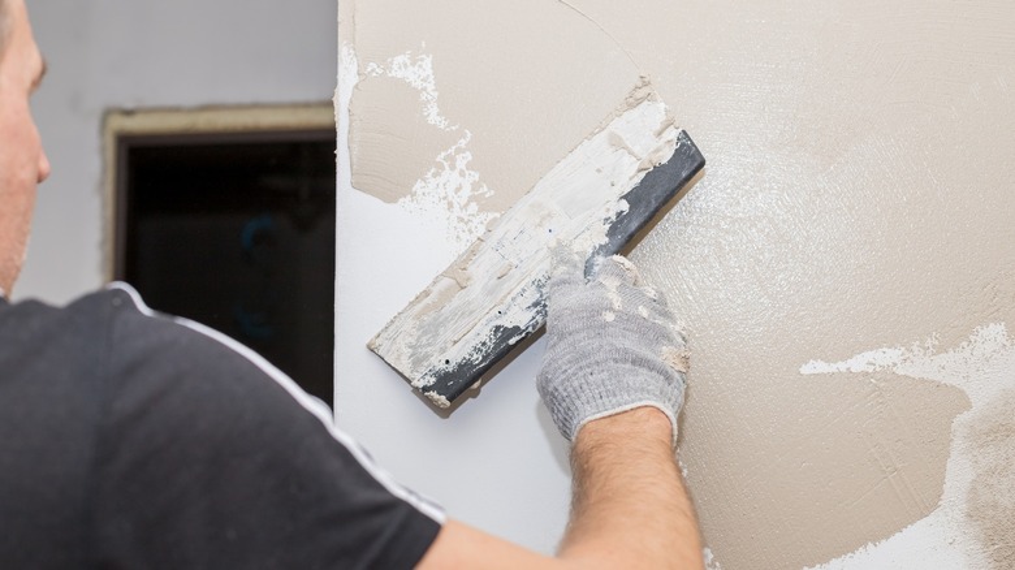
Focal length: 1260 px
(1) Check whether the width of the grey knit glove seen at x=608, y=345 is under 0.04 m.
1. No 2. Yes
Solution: 1.
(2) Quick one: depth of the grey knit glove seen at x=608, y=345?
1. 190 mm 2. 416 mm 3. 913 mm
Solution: 3.
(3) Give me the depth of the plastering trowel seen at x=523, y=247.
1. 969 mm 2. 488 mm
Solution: 1.
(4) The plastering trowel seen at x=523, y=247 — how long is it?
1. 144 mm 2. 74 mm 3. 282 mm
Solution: 3.
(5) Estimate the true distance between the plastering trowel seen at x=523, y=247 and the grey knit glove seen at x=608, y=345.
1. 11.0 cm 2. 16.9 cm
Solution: 1.
